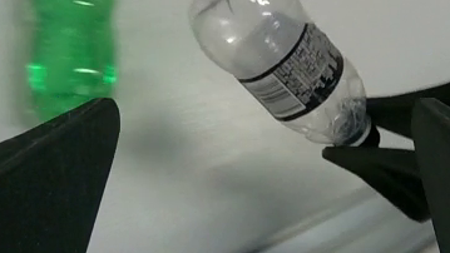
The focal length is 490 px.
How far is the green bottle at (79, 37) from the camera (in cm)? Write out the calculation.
Real span ≈ 5.4 cm
Edges: (33, 37), (113, 37)
Span in pixels = 113 - 33 = 80 px
Depth = focal length × real span / span in pixels = 490 × 5.4 / 80 = 33.1 cm
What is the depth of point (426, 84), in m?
0.55
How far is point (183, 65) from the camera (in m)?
0.42
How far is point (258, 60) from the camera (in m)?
0.28
